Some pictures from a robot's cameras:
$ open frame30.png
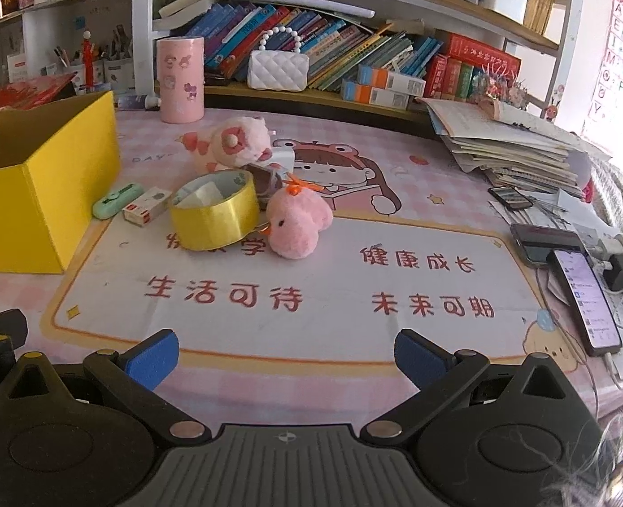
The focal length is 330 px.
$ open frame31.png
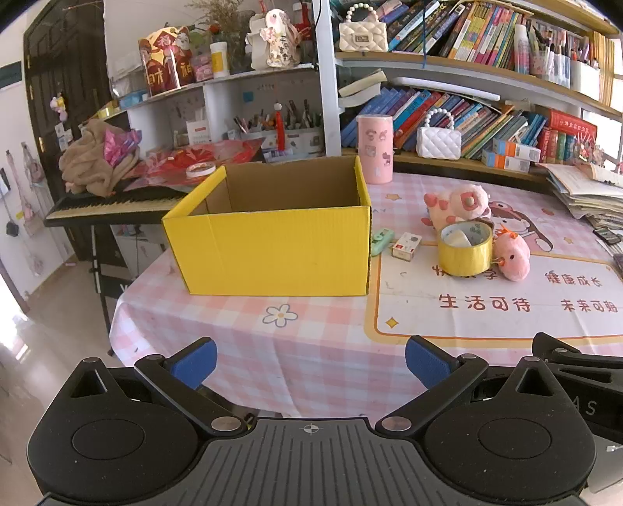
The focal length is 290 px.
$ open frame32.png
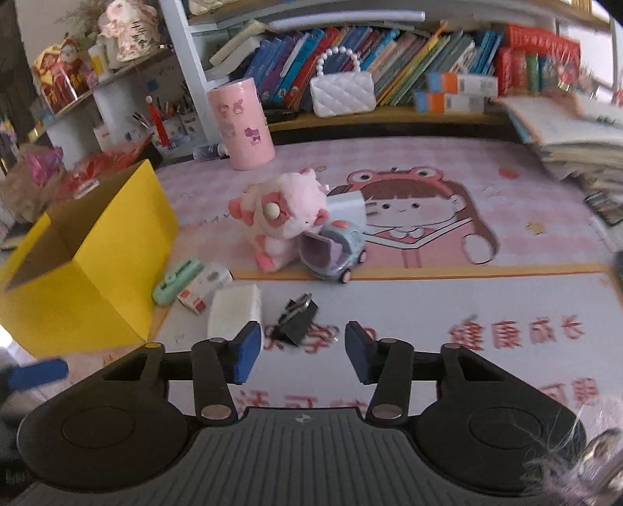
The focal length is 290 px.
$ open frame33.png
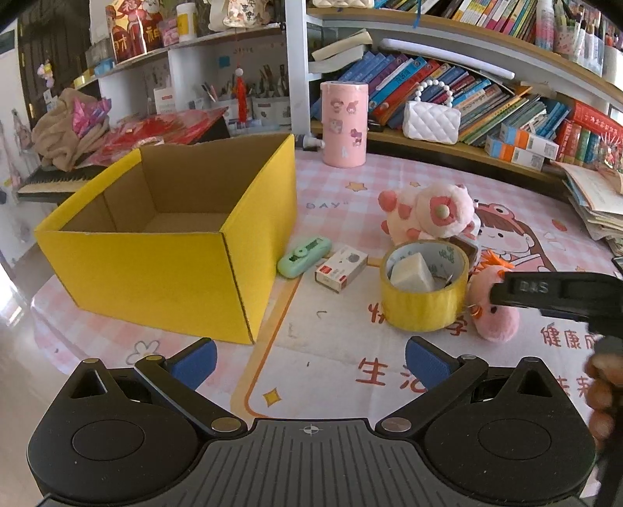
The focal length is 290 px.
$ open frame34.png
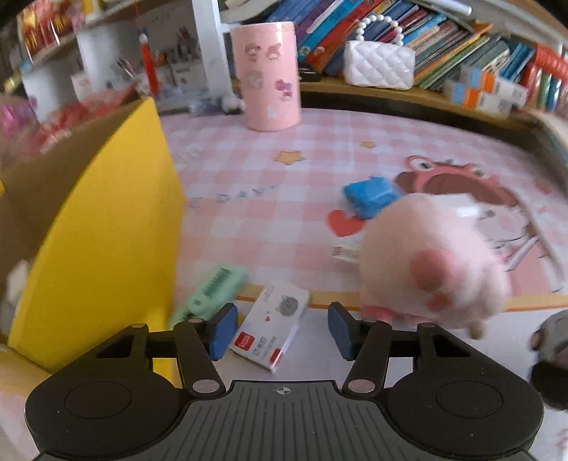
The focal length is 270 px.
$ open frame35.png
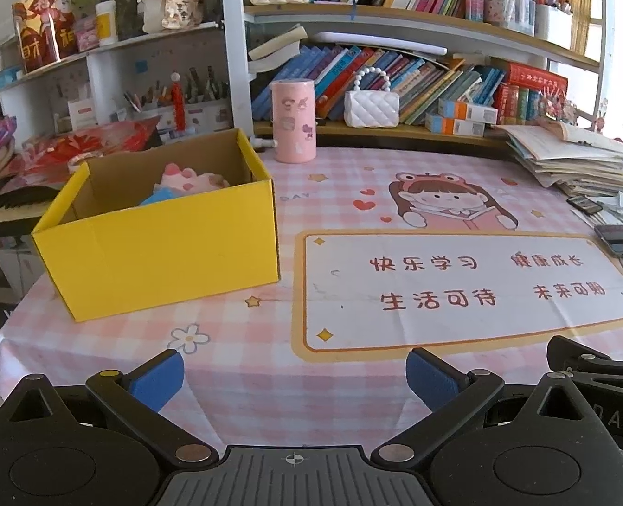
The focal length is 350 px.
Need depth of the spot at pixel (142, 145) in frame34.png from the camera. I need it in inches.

Its depth is about 6.4 inches.

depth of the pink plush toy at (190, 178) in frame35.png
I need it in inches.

About 17.6 inches.

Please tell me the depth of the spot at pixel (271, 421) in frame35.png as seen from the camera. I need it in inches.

I'd estimate 12.4 inches.

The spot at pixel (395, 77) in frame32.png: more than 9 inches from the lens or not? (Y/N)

Y

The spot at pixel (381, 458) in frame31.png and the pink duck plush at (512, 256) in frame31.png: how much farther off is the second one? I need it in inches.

Roughly 11.4 inches farther from the camera.

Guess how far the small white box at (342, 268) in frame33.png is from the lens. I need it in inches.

It's about 11.7 inches away.

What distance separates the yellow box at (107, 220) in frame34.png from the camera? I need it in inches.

4.4 inches or so.

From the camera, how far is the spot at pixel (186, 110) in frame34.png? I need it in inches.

Maybe 20.1 inches.

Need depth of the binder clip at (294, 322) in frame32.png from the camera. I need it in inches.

Around 9.2 inches.

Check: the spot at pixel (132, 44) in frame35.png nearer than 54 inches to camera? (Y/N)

Y

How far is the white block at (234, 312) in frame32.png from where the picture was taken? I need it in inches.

It's roughly 9.2 inches from the lens.

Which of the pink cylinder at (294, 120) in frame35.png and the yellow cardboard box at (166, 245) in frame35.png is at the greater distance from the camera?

the pink cylinder

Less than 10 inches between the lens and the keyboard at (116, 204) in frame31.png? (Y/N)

N

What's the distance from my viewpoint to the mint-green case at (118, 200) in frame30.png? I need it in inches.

The mint-green case at (118, 200) in frame30.png sits about 13.0 inches away.

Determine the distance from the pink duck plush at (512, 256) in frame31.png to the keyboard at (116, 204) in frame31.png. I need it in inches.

38.5 inches or so.

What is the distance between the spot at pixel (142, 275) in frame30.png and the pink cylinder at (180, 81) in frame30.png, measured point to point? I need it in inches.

They're about 16.1 inches apart.

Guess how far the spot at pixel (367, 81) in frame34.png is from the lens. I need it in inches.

I'd say 14.9 inches.

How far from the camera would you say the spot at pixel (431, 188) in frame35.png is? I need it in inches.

Maybe 23.0 inches.

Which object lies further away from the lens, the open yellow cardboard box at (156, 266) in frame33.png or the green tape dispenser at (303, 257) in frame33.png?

The green tape dispenser is the farther one.

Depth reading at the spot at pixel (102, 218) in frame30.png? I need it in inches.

The spot at pixel (102, 218) in frame30.png sits about 12.6 inches away.

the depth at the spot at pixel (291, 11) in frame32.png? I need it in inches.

Roughly 18.7 inches.

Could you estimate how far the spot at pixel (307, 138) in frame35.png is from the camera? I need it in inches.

Roughly 25.8 inches from the viewpoint.

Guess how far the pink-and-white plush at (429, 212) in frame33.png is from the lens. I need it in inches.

10.5 inches, roughly.

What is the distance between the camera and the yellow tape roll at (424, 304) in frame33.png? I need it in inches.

About 8.8 inches.

